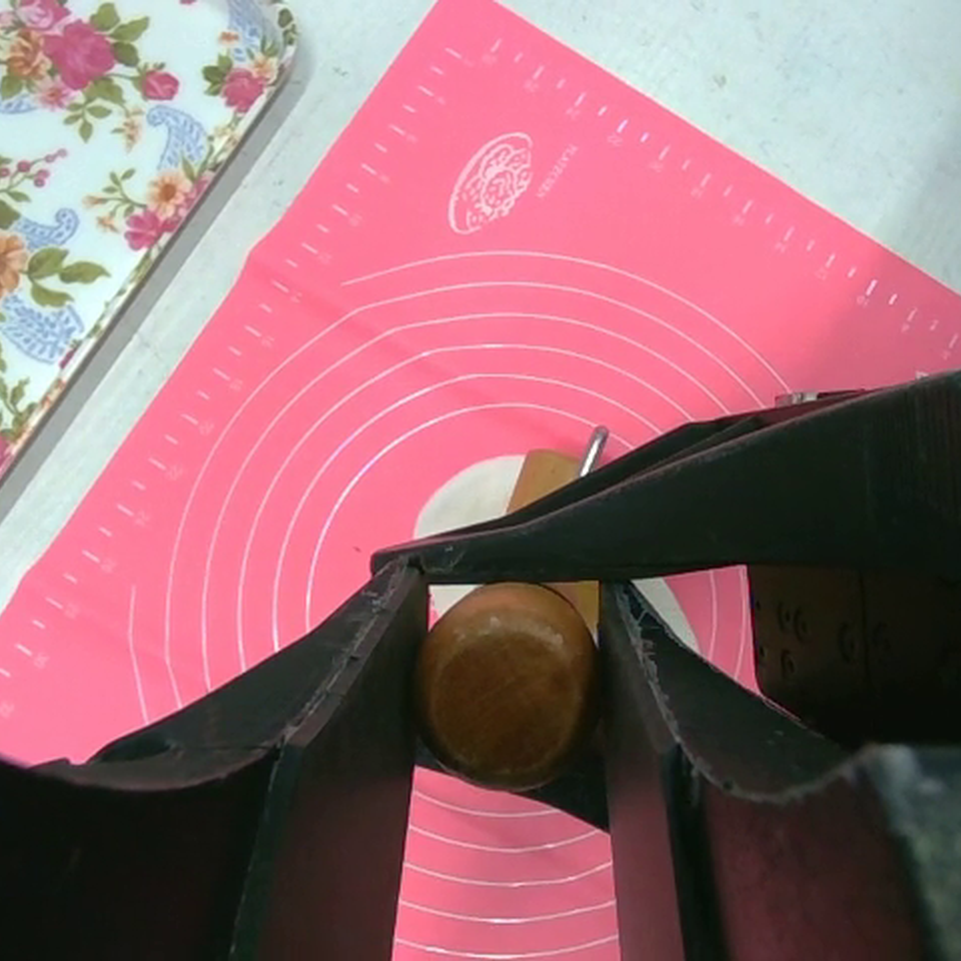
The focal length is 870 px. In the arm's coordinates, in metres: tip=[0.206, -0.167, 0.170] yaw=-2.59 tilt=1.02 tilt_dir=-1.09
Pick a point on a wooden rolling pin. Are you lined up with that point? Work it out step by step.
Wooden rolling pin: at (507, 661)
Spot straight below the gripper: (511, 589)
Offset right in the image ≈ -0.003 m
Offset up in the image ≈ -0.010 m
Image right, in the arm's axes = (cos(yaw), sin(yaw)) = (cos(-2.59), sin(-2.59)) = (-0.852, -0.524)
Image up, in the arm's axes = (-sin(yaw), cos(yaw)) = (0.524, -0.852)
Move = offset right × image right + offset up × image up = -0.003 × (-0.852, -0.524) + (-0.010) × (0.524, -0.852) = (-0.003, 0.010) m
Goal = tip + move = (0.206, -0.167) + (-0.003, 0.010) = (0.203, -0.157) m
Distance to move = √((-0.003)² + 0.010²) = 0.010 m
Lined up (within 0.02 m)? 0.010 < 0.02, so yes
